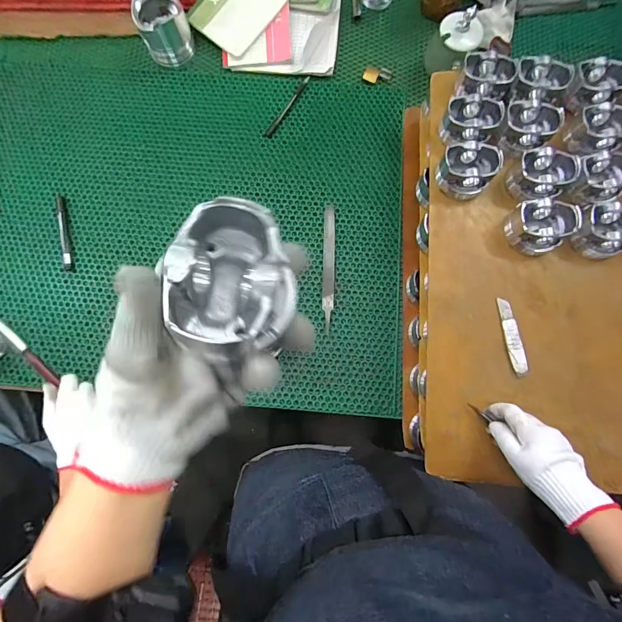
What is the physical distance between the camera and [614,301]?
519mm

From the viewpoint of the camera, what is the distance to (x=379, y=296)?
0.633 m

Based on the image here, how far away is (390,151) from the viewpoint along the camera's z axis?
2.233 ft

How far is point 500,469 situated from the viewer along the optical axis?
1.488 ft

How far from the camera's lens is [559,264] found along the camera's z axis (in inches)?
21.02

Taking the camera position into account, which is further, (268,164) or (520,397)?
(268,164)

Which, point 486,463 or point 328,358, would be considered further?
point 328,358

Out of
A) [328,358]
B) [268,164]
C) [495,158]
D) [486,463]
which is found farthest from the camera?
[268,164]

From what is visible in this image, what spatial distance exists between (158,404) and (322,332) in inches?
16.90

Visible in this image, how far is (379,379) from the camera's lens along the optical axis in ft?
1.992

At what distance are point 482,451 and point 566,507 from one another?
0.106 metres

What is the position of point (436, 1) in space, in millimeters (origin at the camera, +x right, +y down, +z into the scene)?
(244, -602, 695)

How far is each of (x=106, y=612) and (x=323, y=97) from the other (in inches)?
30.94

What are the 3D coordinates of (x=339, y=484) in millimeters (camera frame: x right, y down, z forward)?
(30, 184, 378)

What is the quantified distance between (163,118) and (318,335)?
0.527 metres

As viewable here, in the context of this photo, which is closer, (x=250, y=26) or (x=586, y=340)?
(x=586, y=340)

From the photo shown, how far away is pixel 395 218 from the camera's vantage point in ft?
2.161

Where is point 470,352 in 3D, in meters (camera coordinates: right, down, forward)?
(0.226, 0.059, 0.506)

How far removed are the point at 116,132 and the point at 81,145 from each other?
0.069 m

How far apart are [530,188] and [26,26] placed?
1.009m

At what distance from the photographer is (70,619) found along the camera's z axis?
0.658 feet

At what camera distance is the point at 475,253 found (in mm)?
534

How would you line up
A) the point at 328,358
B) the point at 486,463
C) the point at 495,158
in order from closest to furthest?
the point at 486,463 → the point at 495,158 → the point at 328,358
